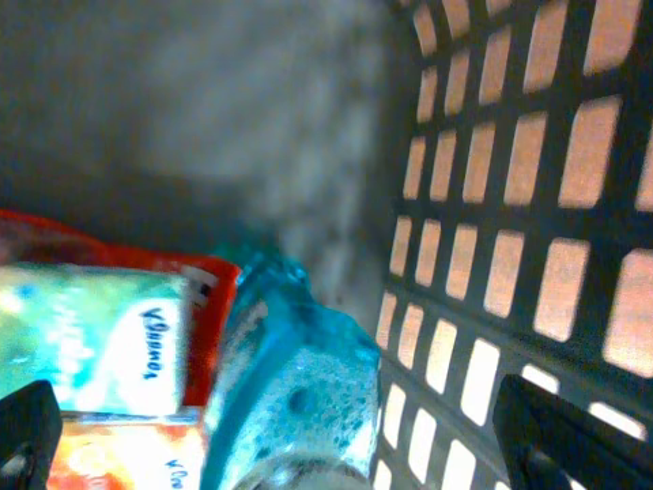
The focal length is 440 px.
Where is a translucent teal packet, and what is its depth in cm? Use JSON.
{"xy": [83, 325], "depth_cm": 16.0}
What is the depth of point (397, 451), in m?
0.185
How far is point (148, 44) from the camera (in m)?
0.204
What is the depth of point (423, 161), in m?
0.194
